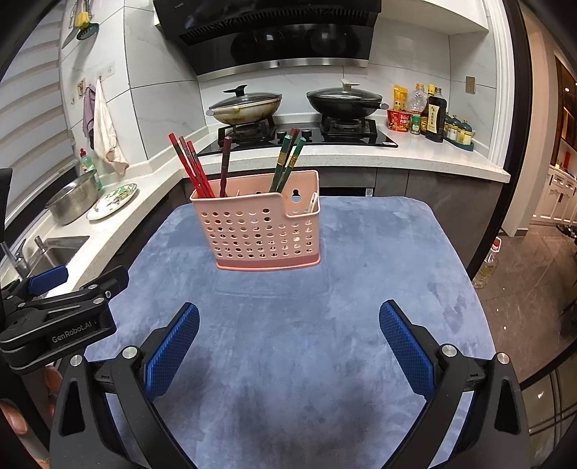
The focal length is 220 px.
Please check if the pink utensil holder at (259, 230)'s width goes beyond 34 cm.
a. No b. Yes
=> a. No
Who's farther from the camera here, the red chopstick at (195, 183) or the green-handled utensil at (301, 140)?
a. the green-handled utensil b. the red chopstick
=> b. the red chopstick
